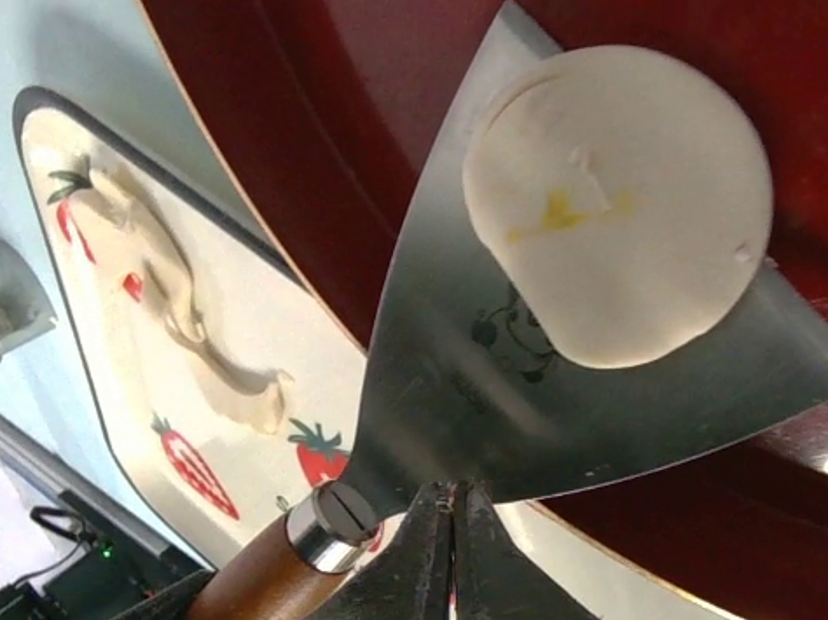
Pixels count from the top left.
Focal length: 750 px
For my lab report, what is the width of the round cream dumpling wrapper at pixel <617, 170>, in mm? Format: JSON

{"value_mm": 45}

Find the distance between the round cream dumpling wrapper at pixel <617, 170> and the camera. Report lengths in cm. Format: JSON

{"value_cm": 12.5}

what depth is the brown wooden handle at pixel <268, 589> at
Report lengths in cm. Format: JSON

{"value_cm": 17.5}

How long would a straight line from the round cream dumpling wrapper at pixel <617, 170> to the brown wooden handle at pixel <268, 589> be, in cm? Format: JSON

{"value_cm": 11.9}

